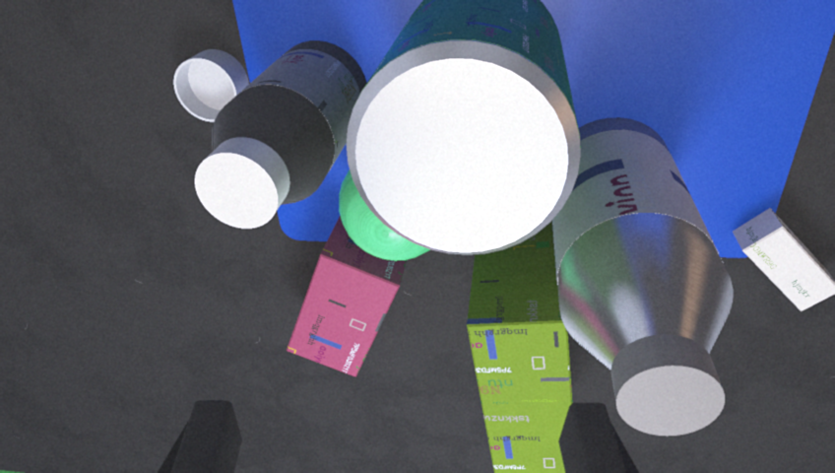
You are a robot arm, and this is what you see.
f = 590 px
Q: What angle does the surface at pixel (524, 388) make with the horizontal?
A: 0 degrees.
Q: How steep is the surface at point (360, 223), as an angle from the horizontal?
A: 26 degrees.
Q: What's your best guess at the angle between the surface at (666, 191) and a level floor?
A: 90 degrees.
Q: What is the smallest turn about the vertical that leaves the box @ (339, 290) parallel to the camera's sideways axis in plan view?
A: 69 degrees.
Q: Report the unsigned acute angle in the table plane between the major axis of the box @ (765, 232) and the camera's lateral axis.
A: 42 degrees.
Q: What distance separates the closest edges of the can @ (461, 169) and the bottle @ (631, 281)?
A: 2 cm.
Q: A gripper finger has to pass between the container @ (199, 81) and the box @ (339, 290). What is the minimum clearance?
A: 8 cm.
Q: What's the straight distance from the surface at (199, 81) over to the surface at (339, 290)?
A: 13 cm.
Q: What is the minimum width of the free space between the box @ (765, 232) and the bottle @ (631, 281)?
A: 4 cm.
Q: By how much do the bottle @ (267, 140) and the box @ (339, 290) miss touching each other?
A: 5 cm.
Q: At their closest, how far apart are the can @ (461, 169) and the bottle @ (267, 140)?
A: 2 cm.
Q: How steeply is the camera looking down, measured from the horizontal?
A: 56 degrees.
